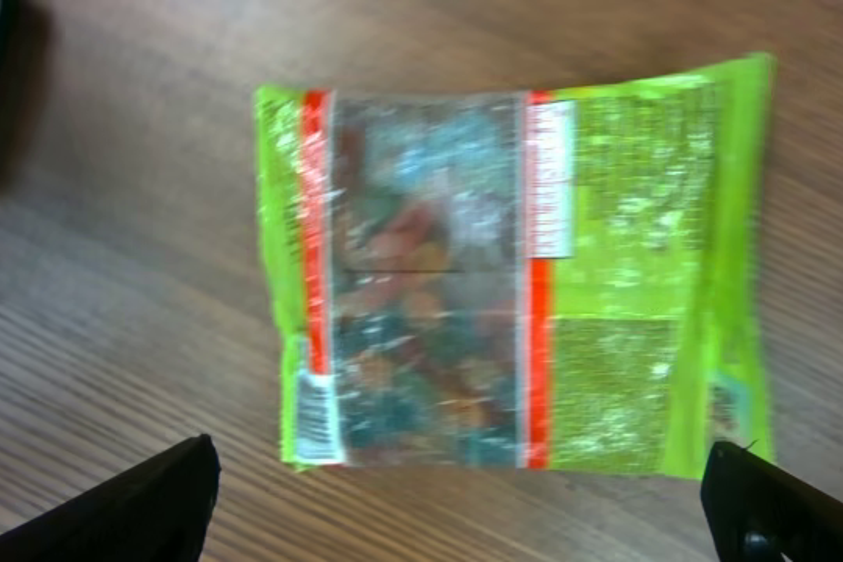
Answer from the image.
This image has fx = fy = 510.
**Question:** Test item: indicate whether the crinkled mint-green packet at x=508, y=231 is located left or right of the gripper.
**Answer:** Looks like right.

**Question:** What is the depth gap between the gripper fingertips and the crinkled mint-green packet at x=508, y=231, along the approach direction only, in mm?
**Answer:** 85 mm along the approach axis.

